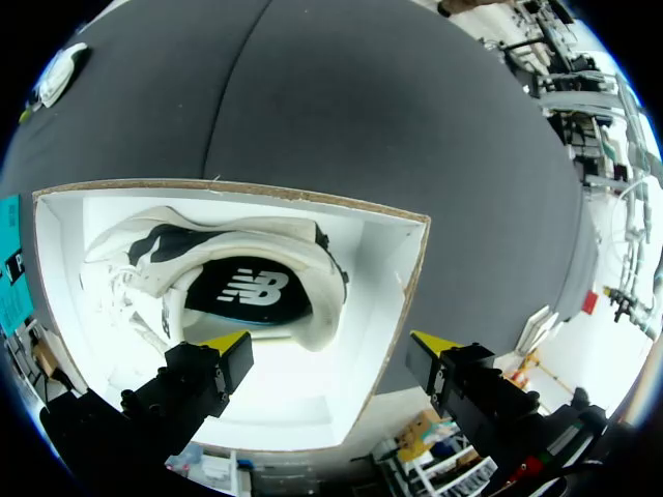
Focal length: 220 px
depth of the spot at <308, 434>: 21.8cm.
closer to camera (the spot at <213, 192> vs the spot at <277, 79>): The spot at <213, 192>.
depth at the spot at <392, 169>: 22.1cm.
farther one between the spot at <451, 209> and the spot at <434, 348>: The spot at <451, 209>.
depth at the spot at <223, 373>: 6.9cm.
